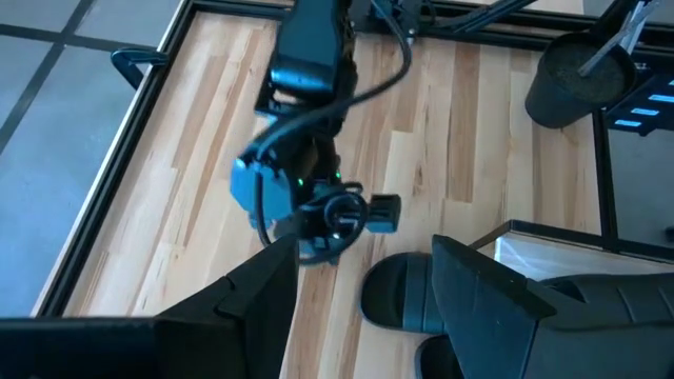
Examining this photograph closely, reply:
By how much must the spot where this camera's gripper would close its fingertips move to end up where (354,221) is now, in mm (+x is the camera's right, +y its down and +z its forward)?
(5, 10, 229)

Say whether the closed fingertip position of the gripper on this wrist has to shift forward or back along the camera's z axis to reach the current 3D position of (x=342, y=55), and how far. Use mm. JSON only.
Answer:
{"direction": "forward", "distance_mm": 180}

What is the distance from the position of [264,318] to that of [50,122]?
81.97 inches

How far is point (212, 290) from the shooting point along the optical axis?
0.068 metres

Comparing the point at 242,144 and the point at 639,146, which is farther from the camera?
the point at 639,146

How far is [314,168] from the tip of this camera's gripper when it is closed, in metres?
0.238

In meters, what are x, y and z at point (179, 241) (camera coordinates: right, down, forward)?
(-0.235, 0.072, 0.500)

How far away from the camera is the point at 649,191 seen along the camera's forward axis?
1379 mm

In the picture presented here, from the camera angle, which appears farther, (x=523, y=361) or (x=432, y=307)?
(x=432, y=307)

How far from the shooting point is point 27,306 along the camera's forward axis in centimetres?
130.9

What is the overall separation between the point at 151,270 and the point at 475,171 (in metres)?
0.502

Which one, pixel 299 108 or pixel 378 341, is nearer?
pixel 299 108

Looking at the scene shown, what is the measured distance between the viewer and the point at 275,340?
7.8 centimetres

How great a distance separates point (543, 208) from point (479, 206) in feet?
0.306

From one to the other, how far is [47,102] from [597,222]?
7.190 ft

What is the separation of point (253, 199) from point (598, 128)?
0.558 meters

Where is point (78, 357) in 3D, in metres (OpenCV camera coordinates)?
(-0.027, 0.017, 0.035)

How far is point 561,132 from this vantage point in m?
0.540

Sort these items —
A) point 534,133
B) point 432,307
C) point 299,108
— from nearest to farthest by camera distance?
point 299,108
point 432,307
point 534,133

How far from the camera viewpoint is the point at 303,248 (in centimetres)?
33.6

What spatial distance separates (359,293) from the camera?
0.466 meters

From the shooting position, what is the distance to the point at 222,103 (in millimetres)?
583

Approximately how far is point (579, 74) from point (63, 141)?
195.3 centimetres

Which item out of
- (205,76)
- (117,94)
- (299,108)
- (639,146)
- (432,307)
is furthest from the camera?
(117,94)

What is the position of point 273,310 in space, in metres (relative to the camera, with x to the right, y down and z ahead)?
(-0.014, 0.026, 0.074)

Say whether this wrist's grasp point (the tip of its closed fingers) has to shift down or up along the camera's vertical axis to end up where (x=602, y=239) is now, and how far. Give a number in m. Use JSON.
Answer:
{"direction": "down", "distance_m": 0.025}

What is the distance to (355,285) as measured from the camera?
47.0cm
